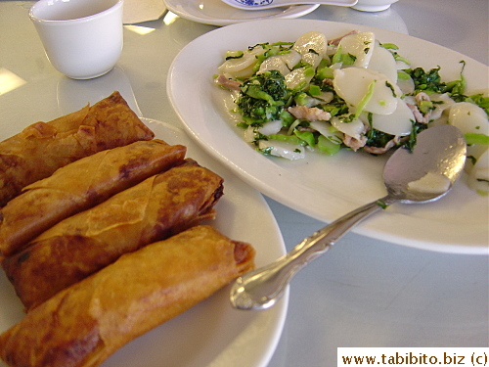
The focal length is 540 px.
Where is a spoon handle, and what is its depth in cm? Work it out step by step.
Pixel: (295, 260)
Edges: (233, 305), (387, 196)
Size in the image = √((387 - 233)² + (305 - 196)²) = 189 px
Actual size ≈ 10.5 cm
Depth = focal length · actual size / size in the image = 540 · 10.5 / 189 = 30.0 cm
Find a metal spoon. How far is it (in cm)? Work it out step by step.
Pixel: (400, 186)
Edges: (234, 305), (463, 139)
Size in the image = √((463 - 234)² + (305 - 139)²) = 283 px
Actual size ≈ 19.8 cm
Depth = focal length · actual size / size in the image = 540 · 19.8 / 283 = 37.8 cm
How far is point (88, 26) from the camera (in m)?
0.486
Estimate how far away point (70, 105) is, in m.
0.517
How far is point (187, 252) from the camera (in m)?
0.320
